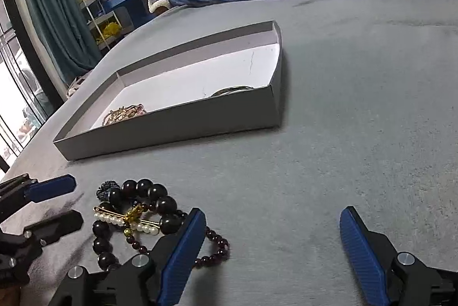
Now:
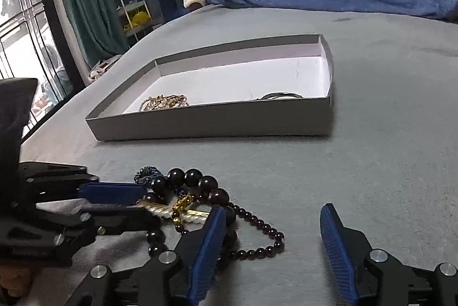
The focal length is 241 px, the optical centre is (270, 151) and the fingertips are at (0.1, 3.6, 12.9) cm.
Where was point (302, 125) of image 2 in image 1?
[250, 118]
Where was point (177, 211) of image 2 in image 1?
[128, 222]
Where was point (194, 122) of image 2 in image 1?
[150, 130]
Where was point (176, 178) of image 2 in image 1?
[129, 189]
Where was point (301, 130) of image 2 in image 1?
[251, 124]
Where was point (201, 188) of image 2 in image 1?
[150, 197]
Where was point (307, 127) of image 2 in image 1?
[256, 120]
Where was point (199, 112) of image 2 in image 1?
[154, 118]
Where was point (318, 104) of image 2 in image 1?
[263, 94]
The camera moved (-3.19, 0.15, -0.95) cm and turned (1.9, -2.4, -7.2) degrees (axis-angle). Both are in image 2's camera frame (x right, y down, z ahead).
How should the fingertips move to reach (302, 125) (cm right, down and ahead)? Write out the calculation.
Same point in image 1: (250, 118)
Lens distortion: small
With the camera's turn undone = (250, 118) rotated by (-1.9, 2.4, 7.2) degrees = (264, 125)
Disparity in x = 264 - 302 = -38 px
Pixels from centre = 264 - 270 = -6 px
Depth = (focal length × move right - pixels from centre × move ahead) / disparity = (241 × (-3.19) - (-6) × (-0.95)) / (-38) = (-768.79 - 5.7) / (-38) = -774.49 / (-38) = 20.4 cm
Right of the camera = (x - centre x) × depth / focal length = (302 - 270) × 20.4 / 241 = 2.7 cm
Down from the camera = (y - centre y) × depth / focal length = (125 - 151) × 20.4 / 241 = -2.2 cm
Offset = (right, down, depth) - fingertips = (2.7, -2.2, 20.4) - (0.1, 3.6, 12.9) = (2.6, -5.8, 7.5) cm
If I closed now, would that point be between the fingertips? no
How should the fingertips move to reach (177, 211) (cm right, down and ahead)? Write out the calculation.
Same point in image 1: (128, 222)
Lens distortion: too large to triangulate
Depth by eye ≈ 14.9 cm
Right of the camera ≈ -6.2 cm
Down from the camera ≈ 3.9 cm
Offset = (right, down, depth) - fingertips = (-6.2, 3.9, 14.9) - (0.1, 3.6, 12.9) = (-6.3, 0.3, 2.0) cm
If I closed now, would that point be between the fingertips? no
